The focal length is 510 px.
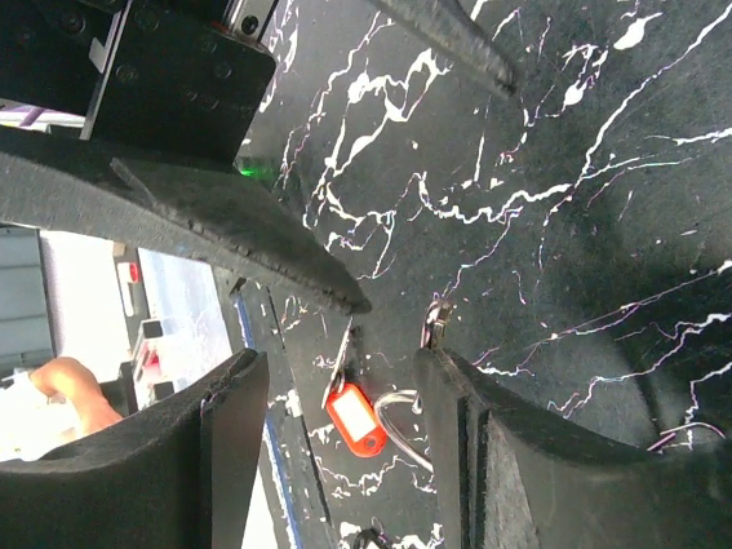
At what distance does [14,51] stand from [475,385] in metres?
0.140

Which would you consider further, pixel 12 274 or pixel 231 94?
pixel 12 274

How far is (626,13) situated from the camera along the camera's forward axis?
0.147m

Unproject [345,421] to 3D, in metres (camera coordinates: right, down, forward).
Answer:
(-0.012, 0.084, 0.286)

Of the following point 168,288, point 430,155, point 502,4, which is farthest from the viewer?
point 168,288

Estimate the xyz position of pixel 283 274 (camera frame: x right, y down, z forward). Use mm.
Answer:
(-22, 0, 132)

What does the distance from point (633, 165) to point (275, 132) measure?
0.866 ft

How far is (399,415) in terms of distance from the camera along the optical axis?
26.4cm

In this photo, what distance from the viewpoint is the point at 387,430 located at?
0.274 m

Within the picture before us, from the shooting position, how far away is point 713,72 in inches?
5.15

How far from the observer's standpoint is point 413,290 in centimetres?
24.4

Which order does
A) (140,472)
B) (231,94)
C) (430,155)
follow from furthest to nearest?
(430,155) → (231,94) → (140,472)

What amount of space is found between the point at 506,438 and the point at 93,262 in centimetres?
253.6

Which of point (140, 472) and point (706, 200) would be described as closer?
point (140, 472)

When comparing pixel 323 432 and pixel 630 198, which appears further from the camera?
pixel 323 432

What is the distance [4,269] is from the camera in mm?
2125

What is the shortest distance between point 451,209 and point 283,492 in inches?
12.42

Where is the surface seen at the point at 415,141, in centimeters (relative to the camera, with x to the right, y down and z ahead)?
(2.2, -6.0, 23.3)

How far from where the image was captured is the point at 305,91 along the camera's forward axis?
317 millimetres

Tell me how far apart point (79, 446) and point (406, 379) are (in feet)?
0.631

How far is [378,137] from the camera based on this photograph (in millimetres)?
256

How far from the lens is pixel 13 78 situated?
13.1cm

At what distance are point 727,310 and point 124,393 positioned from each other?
1151 millimetres
